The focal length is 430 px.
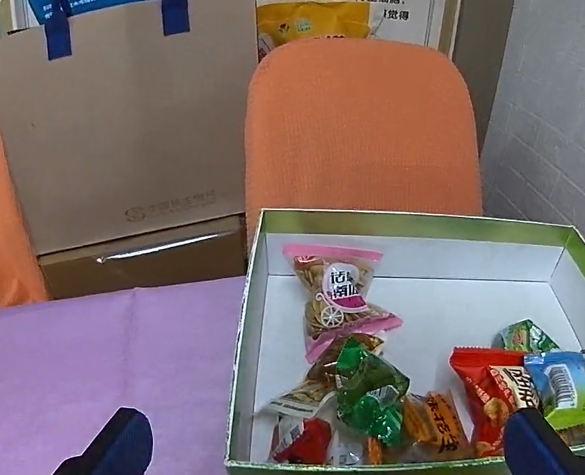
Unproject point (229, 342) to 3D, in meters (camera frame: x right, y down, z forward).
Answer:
(-0.048, 0.078, 0.314)

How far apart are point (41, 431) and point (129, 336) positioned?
0.346 feet

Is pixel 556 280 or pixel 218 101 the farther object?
pixel 218 101

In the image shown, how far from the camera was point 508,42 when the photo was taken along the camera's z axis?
848 mm

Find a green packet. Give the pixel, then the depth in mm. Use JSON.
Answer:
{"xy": [371, 391], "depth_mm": 208}

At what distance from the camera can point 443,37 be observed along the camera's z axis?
86.8 cm

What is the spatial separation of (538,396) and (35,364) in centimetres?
36.6

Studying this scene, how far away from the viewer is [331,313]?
298 millimetres

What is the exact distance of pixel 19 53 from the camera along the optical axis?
503 mm

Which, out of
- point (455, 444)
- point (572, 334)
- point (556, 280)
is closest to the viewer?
point (455, 444)

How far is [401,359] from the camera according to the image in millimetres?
300

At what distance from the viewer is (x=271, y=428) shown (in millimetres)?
253

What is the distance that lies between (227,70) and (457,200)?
0.409 meters

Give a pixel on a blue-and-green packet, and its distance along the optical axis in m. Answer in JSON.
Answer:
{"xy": [570, 388], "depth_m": 0.205}

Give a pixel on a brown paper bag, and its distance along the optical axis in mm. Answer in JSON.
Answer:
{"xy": [124, 127], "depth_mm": 609}

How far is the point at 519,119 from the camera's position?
2.828 ft

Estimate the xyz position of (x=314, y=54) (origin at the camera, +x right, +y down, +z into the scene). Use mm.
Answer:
(27, -256, 559)

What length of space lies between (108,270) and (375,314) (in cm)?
52.9

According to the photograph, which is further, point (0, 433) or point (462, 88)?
point (462, 88)

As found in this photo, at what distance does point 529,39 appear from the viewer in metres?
0.774
